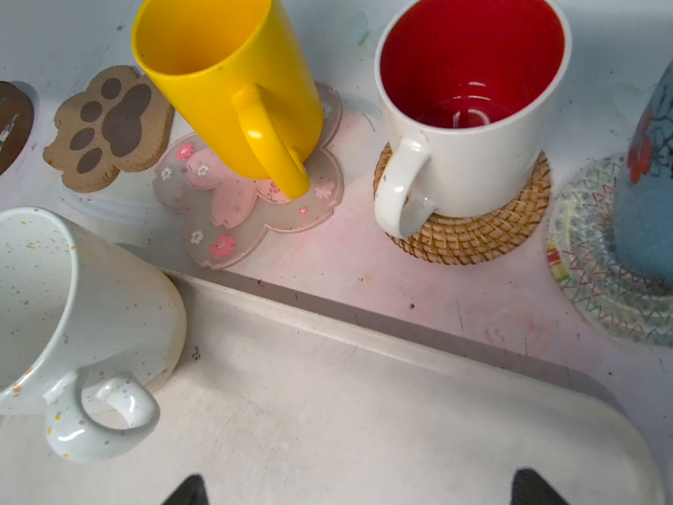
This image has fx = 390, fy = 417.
**fingertips to the cream tray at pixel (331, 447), forward component along the gripper's axis only? Use a full sentence.**
Along where the gripper points, the separation between its tips and the cream tray is 9.0 centimeters.

**How far forward along the gripper's pointing direction does the paw coaster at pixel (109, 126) sit relative to the gripper's fingertips? Use a full sentence.**
For the fingertips to be even with the paw coaster, the arm must advance 29.0 centimeters.

**Which way is the speckled mug from the fingertips, left or right, and how far? Use a full sentence.**
Laterally, the speckled mug lies away from the gripper tips by 18.9 centimeters to the left.

**Estimate the distance from the camera to the speckled mug. Use a full sentence.**
The camera is separated from the speckled mug by 24.0 centimeters.

**Shift the hand to face the paw coaster: how much over and up or down? Use a full sentence.**
In the wrist camera view, aligning the jaws with the paw coaster takes a move of 21.3 centimeters to the left and 3.5 centimeters up.

**In order to align with the cream tray, should the arm translate left or right? Use a full sentence.**
The lateral correction needed for the cream tray is to the left.

